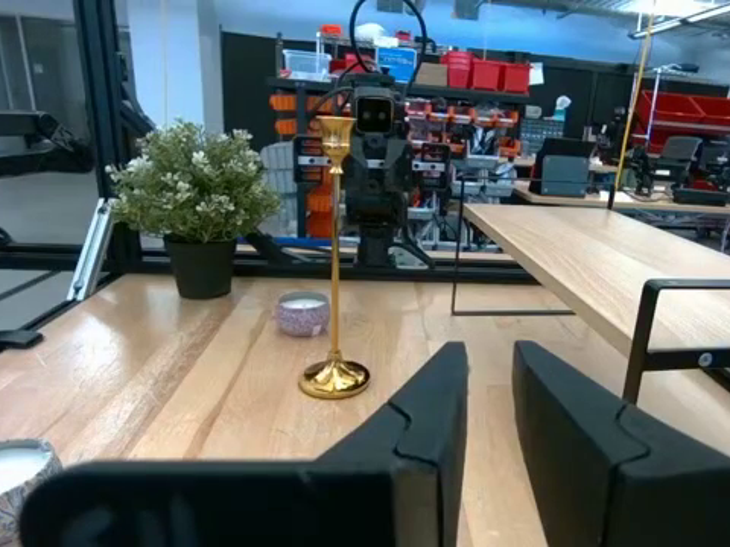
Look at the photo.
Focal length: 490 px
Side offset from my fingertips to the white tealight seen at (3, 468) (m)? left by 0.269
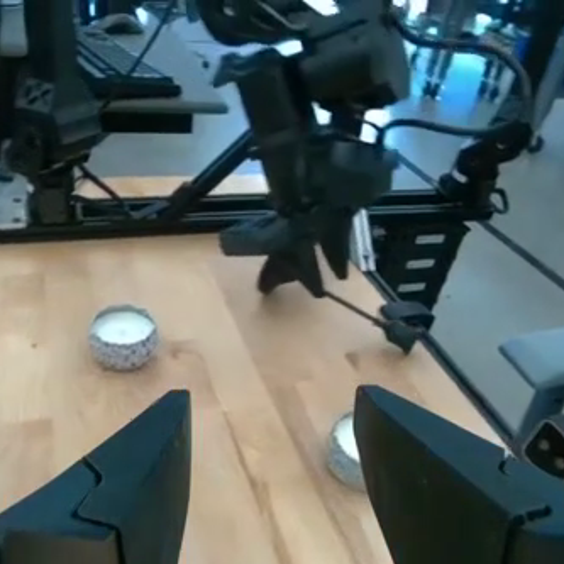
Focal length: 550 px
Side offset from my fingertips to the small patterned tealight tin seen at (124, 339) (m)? left by 0.094
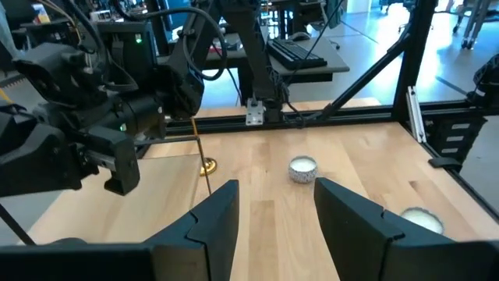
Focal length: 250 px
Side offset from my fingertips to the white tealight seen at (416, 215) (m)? right by 0.260
